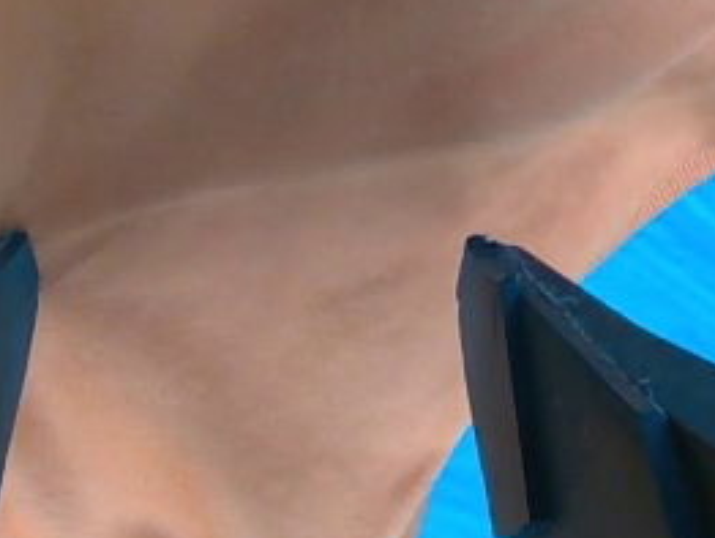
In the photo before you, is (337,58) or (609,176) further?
(609,176)

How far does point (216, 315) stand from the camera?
6.21 inches

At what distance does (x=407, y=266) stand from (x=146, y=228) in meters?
0.042

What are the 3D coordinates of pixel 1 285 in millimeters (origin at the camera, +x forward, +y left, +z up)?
(135, 46, -2)

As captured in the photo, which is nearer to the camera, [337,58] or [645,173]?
[337,58]

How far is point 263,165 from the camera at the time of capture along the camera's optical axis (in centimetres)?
14.3

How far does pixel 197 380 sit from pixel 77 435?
0.020 meters

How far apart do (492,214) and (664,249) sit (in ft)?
0.162

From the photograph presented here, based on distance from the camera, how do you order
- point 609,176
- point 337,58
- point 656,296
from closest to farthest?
point 337,58 → point 609,176 → point 656,296

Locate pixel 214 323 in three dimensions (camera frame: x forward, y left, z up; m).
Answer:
(0.158, 0.021, -0.008)

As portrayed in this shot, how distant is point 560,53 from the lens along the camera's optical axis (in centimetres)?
14.7

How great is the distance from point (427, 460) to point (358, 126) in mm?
66

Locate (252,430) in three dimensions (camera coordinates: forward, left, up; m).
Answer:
(0.169, 0.017, -0.025)

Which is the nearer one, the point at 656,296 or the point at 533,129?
the point at 533,129

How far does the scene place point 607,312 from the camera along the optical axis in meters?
0.119

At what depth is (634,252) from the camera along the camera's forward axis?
0.655 feet

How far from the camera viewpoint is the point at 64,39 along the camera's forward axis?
126 mm

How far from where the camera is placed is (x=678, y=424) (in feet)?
0.287

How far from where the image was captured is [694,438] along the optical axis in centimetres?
8.4

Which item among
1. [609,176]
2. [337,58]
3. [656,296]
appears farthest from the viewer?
[656,296]

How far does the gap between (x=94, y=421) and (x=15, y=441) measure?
12mm

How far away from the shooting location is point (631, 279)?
0.669 feet
